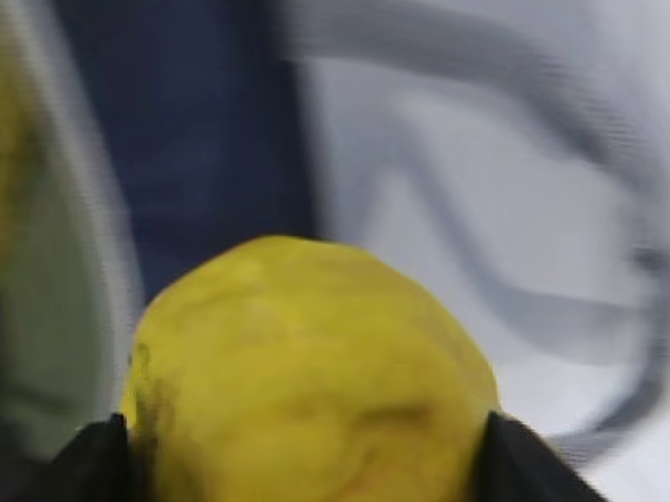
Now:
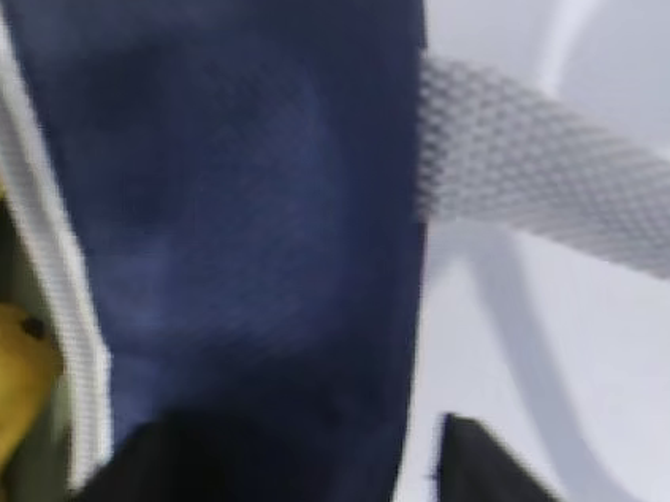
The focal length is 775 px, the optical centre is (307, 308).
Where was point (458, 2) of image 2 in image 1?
out of view
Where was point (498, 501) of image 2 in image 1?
on the gripper
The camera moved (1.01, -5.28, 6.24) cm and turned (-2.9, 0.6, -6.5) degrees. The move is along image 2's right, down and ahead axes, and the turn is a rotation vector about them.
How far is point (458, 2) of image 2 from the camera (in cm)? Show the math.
Same point in image 1: out of view, so can't triangulate
Depth by eye ≈ 18.6 cm
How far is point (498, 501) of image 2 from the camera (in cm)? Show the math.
Same point in image 1: it moves with the camera, so can't triangulate
Depth by eye ≈ 10.1 cm
